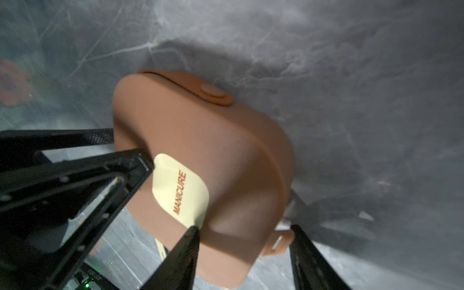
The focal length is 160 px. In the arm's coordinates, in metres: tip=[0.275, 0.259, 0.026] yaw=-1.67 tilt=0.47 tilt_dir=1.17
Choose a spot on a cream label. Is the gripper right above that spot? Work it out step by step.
Cream label: pixel (181, 185)
Going straight down, the gripper lands at: (236, 235)
Gap right in the image ≈ -0.028 m
Gap up in the image ≈ 0.029 m
Image right, in the arm's axes = (cos(yaw), sin(yaw)) = (cos(-1.67), sin(-1.67)) = (-0.099, -0.995)
Image up, in the arm's axes = (-sin(yaw), cos(yaw)) = (0.995, -0.099)
Move = gap right × image right + gap up × image up = -0.028 × (-0.099, -0.995) + 0.029 × (0.995, -0.099) = (0.032, 0.025) m
New position = tip + move = (0.275, 0.259) + (0.032, 0.025) = (0.307, 0.284) m
Distance to move = √(0.032² + 0.025²) = 0.041 m
Lined up (within 0.02 m)? 0.041 ≥ 0.02, so no
